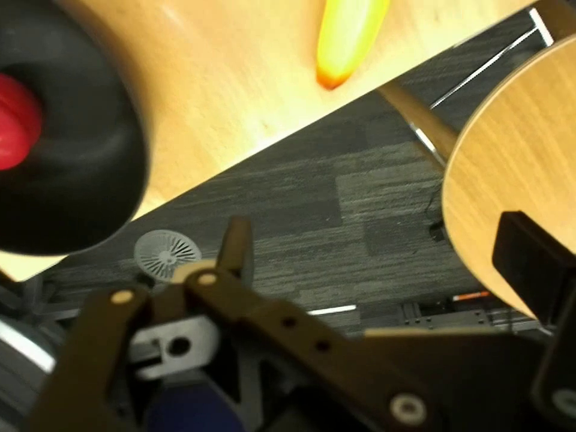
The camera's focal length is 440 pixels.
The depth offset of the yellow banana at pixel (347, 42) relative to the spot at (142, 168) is -58mm.
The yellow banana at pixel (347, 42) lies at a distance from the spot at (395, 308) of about 1431mm.
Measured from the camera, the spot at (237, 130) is 341mm away.
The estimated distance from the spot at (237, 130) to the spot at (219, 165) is 35mm.
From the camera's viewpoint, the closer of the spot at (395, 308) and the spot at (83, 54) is the spot at (83, 54).
